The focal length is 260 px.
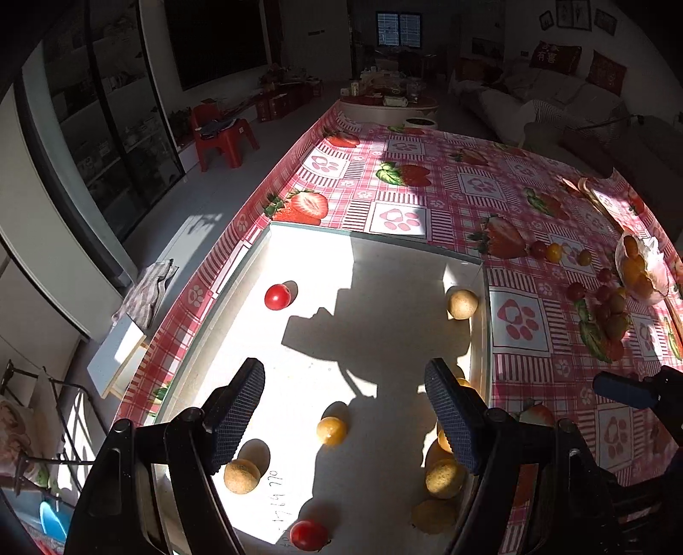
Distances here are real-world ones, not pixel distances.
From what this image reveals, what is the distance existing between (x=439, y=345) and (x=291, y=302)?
12.8cm

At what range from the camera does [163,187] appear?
1.442m

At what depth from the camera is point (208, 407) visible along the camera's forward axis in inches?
2.97

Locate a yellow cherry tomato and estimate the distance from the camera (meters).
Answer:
(331, 431), 0.147 meters

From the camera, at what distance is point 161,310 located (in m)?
0.929

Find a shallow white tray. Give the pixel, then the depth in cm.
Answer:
(376, 246), 23.0 cm

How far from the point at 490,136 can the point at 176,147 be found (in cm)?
253.8

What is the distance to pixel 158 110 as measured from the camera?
115.8cm

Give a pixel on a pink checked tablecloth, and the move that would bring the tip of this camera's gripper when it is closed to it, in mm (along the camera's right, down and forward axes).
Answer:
(431,179), offset (132, -203, 225)

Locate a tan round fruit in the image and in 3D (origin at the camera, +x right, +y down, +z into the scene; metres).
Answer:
(462, 304), at (0.095, 0.010, 0.197)

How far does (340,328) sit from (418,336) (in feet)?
0.205

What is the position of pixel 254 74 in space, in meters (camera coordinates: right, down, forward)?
(-1.123, -2.724, 2.320)

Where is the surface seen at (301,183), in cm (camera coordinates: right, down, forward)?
(-5.9, -14.9, 33.9)

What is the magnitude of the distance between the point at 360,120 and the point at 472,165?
143.5 cm

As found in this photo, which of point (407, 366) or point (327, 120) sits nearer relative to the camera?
point (407, 366)

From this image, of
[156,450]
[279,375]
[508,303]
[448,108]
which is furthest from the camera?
[448,108]

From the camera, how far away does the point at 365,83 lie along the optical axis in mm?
1454

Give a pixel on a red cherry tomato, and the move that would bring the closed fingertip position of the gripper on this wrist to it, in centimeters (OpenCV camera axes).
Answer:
(278, 297), offset (-5.4, -3.0, 8.0)

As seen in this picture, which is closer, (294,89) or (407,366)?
(407,366)

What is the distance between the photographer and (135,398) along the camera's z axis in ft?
0.443

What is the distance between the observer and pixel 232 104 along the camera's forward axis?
210.7cm

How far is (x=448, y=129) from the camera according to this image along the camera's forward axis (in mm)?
1826
